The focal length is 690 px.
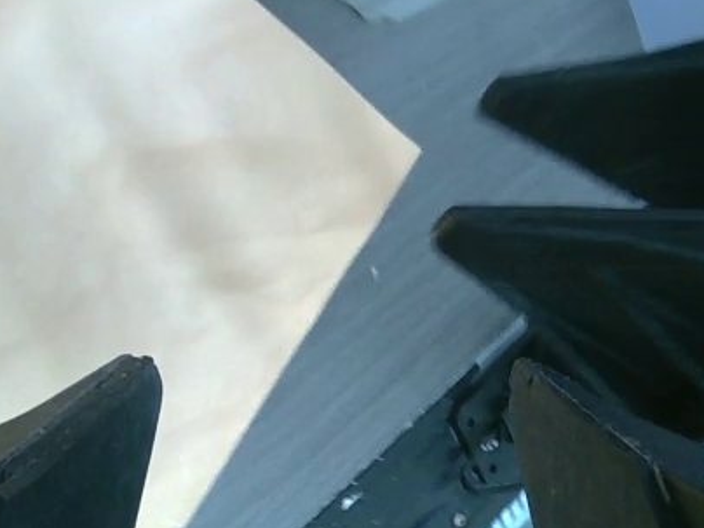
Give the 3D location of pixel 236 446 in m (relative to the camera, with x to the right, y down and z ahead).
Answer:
(-0.062, 0.097, 0.359)

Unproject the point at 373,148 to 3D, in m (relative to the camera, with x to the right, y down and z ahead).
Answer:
(0.013, -0.069, 0.416)

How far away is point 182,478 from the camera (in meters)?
0.341

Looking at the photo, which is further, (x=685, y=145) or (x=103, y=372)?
(x=685, y=145)

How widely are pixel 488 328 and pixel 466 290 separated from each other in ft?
0.114

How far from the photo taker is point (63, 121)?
311 millimetres

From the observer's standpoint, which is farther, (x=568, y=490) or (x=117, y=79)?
(x=117, y=79)

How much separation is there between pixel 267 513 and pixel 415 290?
0.162 meters

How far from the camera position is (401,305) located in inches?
16.87

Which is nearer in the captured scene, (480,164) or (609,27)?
(480,164)

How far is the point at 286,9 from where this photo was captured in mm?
384

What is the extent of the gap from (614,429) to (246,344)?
28.1 centimetres

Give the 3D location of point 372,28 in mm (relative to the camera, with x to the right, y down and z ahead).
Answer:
(12, -142, 419)

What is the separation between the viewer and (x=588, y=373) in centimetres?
16.9

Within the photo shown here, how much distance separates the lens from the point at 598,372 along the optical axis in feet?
0.552

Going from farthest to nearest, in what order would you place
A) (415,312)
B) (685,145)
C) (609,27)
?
(609,27), (415,312), (685,145)

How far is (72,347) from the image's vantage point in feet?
1.022

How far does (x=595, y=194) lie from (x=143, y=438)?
48.4cm

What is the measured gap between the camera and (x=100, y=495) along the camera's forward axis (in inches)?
4.39

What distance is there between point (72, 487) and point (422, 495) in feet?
1.188

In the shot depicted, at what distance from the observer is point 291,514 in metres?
0.378

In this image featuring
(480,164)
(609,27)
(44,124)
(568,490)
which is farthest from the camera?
(609,27)

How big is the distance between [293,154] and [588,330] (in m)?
0.248
